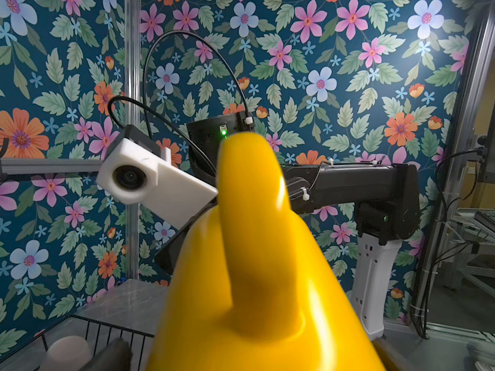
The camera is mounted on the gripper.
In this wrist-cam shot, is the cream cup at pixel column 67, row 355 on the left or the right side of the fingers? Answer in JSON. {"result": "left"}
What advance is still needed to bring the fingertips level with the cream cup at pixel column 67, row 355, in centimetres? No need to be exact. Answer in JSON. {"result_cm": 20}
